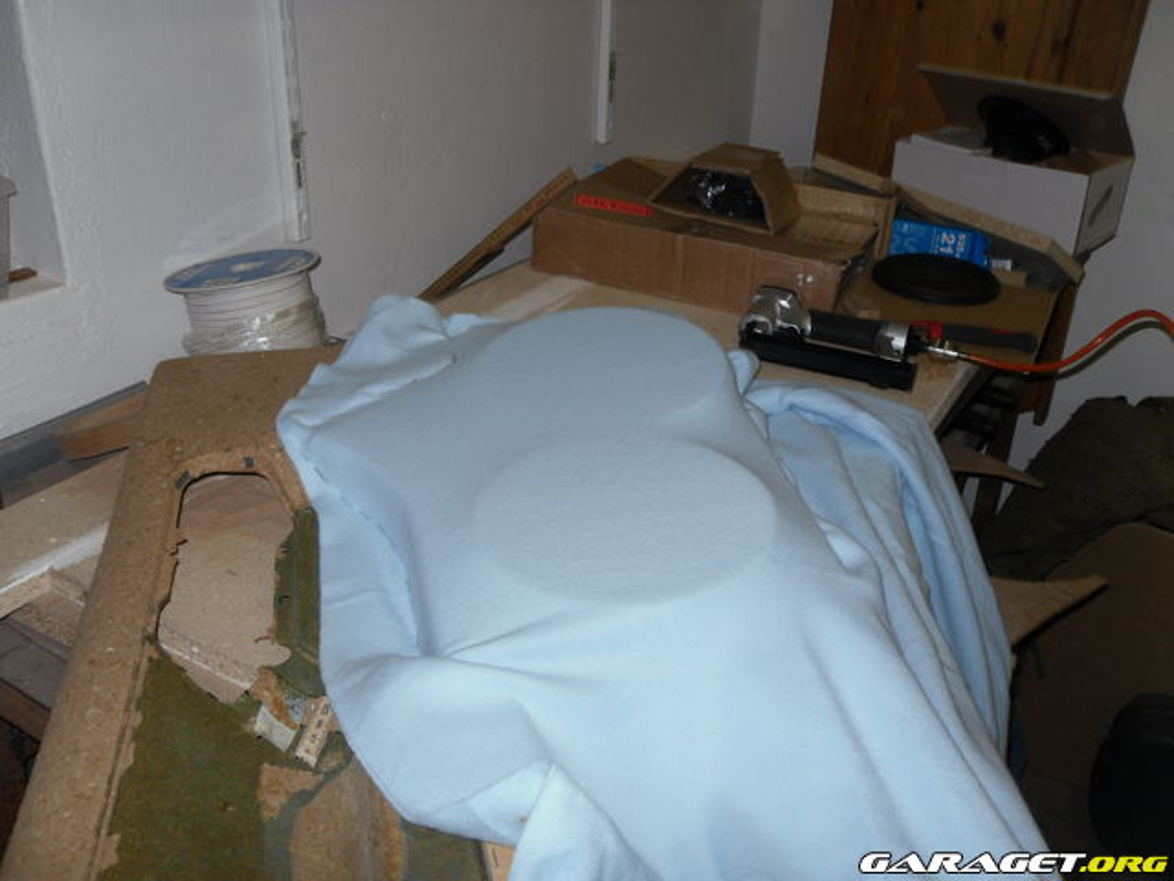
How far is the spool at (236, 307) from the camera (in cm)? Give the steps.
Edge pixels: (163, 280), (319, 265)
Real size ≈ 17.0 cm
Size in the image = √((319 − 163)² + (280 − 265)²) = 157 px
Focal length ≈ 1190 px
Distance from the camera = focal length × real size / size in the image = 1190 × 17.0 / 157 = 128.9 cm
